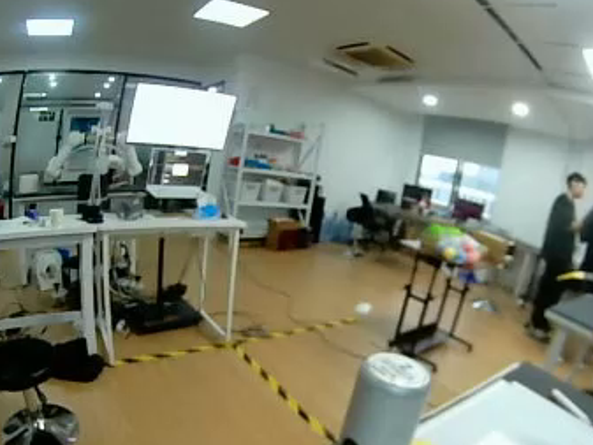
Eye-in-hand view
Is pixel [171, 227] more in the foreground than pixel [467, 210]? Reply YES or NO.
YES
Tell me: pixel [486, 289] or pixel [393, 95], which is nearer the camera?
That would be pixel [486, 289].
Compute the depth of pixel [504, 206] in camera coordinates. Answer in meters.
Estimated at 4.52 meters.
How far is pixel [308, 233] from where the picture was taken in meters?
It's 5.08 meters away.
